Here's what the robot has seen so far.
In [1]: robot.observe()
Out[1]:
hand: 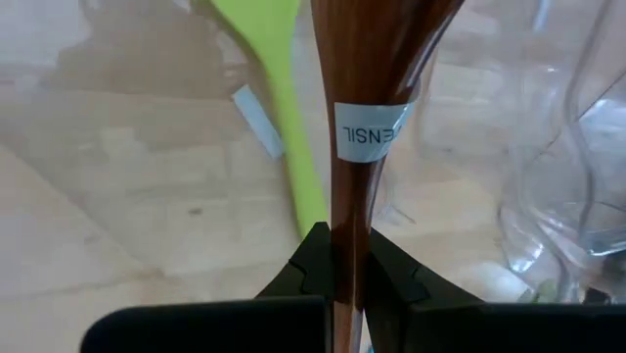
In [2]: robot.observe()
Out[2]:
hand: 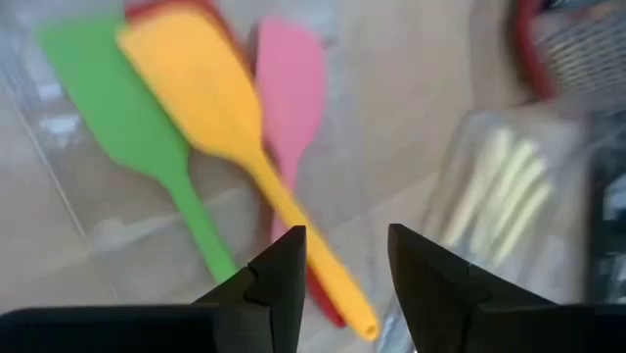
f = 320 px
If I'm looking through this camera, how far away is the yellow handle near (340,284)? Around 16.5 cm.
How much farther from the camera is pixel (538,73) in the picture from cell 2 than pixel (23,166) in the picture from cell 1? 12.5 cm.
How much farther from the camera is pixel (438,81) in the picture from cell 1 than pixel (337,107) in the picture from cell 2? 2.8 cm.
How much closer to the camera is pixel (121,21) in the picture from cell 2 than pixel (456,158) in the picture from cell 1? 12.4 cm.
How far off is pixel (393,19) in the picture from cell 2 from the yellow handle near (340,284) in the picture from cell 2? Around 14.5 cm.
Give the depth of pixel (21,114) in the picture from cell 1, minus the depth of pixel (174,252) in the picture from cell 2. -2.8 cm.
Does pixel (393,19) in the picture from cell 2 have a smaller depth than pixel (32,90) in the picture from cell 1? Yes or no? No.
